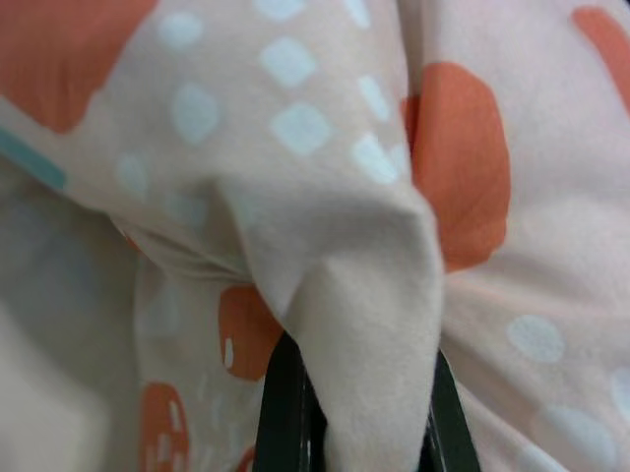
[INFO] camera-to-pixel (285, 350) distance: 6.9 cm
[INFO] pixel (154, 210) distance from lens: 7.8 cm
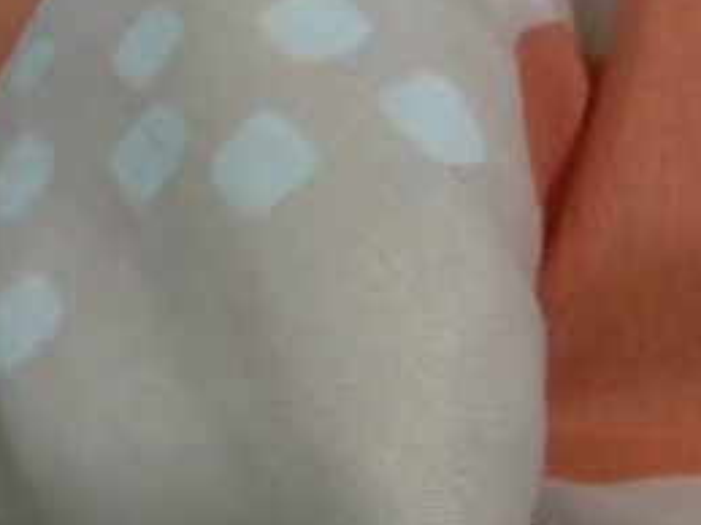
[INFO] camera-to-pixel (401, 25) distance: 8.4 cm
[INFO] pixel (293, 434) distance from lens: 6.4 cm
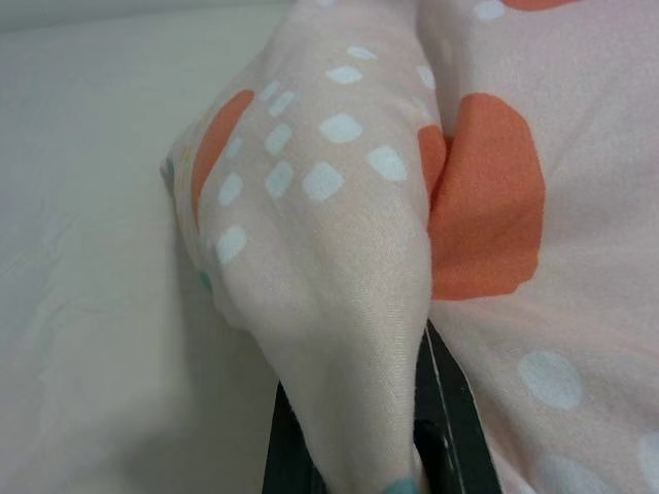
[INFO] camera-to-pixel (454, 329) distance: 9.1 cm
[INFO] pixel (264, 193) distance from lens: 8.3 cm
